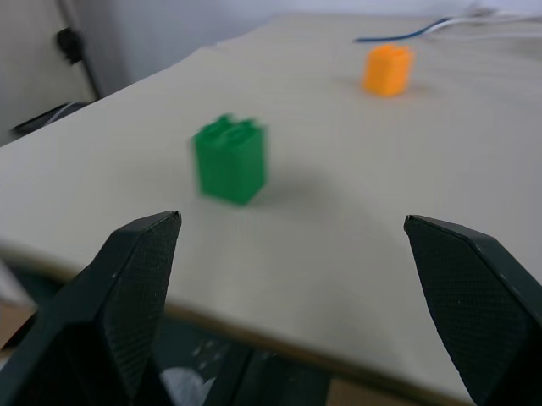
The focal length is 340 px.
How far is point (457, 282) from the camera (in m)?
0.076
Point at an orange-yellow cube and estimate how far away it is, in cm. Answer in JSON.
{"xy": [388, 67], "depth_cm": 31.6}
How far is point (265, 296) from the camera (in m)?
0.142
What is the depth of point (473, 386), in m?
0.069
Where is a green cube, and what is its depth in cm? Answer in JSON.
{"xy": [229, 147], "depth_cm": 17.7}
